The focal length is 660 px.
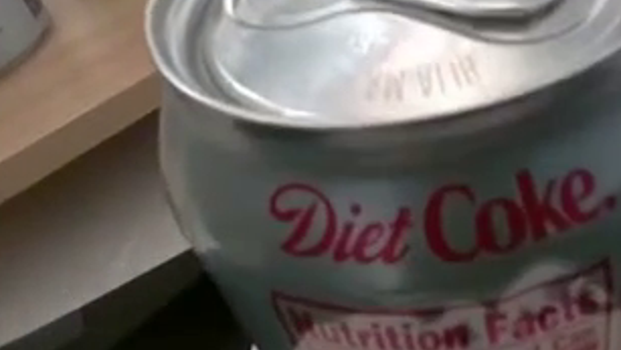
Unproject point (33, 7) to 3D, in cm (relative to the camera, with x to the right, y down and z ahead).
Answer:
(-9.4, -5.8, 24.2)

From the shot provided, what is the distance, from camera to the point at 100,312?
0.254ft

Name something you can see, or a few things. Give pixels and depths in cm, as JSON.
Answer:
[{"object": "silver Diet Coke can", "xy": [448, 172], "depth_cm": 5.8}]

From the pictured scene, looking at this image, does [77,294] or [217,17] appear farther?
[77,294]

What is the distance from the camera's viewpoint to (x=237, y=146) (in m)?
0.068

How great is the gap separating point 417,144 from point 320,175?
11mm

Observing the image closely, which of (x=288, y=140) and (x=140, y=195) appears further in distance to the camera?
(x=140, y=195)

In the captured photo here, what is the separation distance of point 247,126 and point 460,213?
0.022m

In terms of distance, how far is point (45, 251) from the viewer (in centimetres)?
24.6

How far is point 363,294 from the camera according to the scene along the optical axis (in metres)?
0.065

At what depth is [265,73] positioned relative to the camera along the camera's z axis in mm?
70

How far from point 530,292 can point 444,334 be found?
0.010 metres

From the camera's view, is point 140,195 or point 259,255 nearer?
point 259,255

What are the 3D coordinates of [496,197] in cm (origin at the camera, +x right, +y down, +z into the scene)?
(1.7, 0.2, 5.8)

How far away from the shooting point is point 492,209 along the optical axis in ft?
0.194

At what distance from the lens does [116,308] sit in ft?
0.257

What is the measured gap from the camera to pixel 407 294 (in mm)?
64

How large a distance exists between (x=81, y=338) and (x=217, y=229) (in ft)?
0.056
